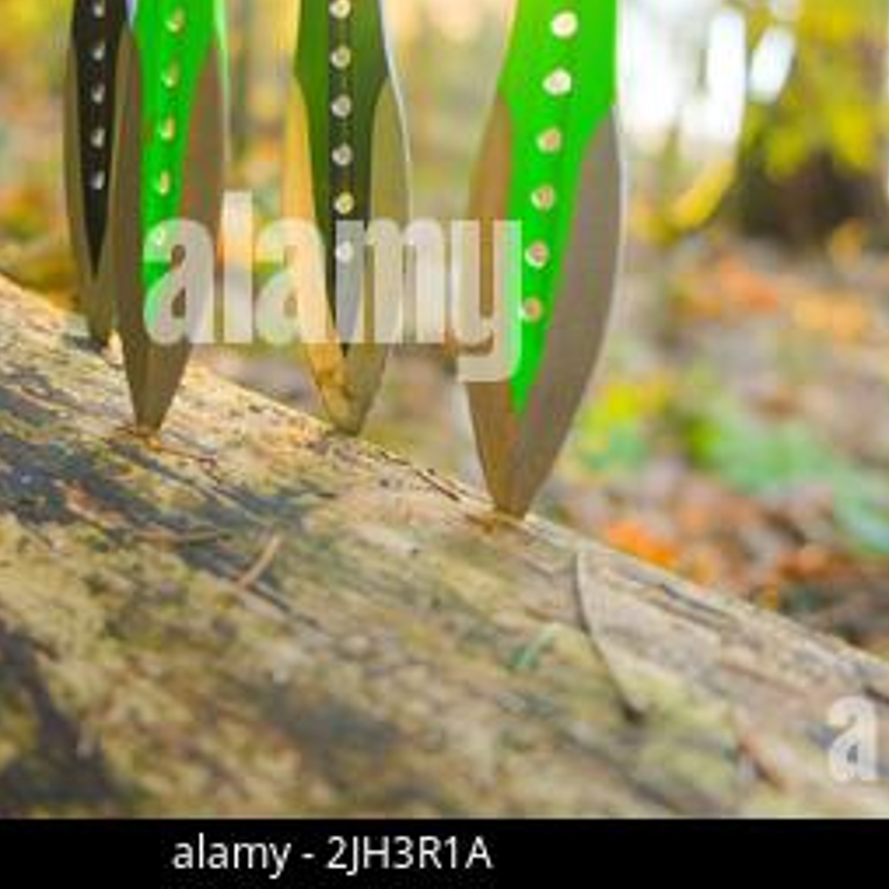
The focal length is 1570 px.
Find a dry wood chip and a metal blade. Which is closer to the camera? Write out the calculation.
Dry wood chip: pixel (596, 635), depth ≈ 34.2 cm
Metal blade: pixel (568, 320), depth ≈ 38.2 cm
Comparison: 34.2 < 38.2
Closer to the camera: dry wood chip
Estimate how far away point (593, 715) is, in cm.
31.9
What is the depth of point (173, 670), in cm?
32.5
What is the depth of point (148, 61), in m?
0.426
